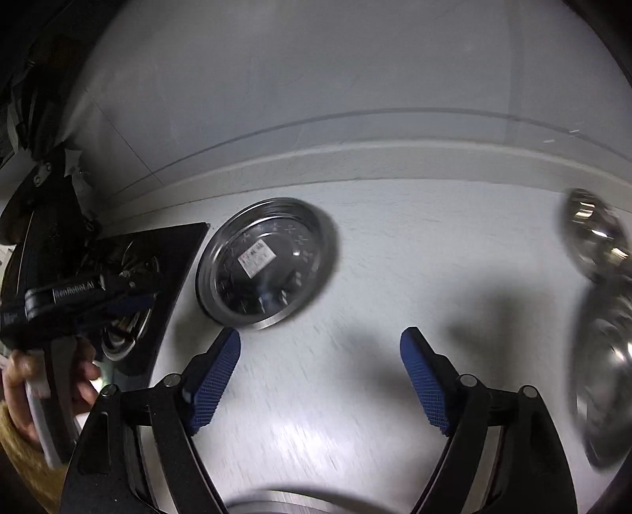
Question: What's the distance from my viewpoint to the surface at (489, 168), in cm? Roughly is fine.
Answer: approximately 22 cm

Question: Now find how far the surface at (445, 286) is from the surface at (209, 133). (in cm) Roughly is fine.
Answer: approximately 38 cm

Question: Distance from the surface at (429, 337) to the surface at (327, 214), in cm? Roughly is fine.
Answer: approximately 17 cm

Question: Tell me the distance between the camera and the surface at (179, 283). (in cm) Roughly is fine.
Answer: approximately 29 cm

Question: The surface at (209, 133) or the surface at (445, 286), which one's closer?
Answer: the surface at (445, 286)

